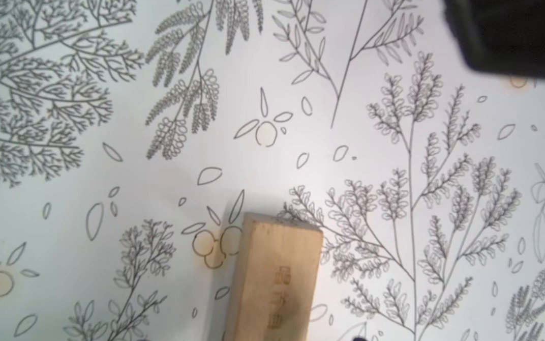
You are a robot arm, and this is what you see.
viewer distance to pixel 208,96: 4.4 inches
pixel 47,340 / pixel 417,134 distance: 5.7 inches
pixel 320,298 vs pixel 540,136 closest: Pixel 320,298
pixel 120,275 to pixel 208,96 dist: 2.4 inches
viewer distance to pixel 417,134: 5.4 inches
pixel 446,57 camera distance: 5.5 inches
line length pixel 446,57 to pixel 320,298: 3.9 inches
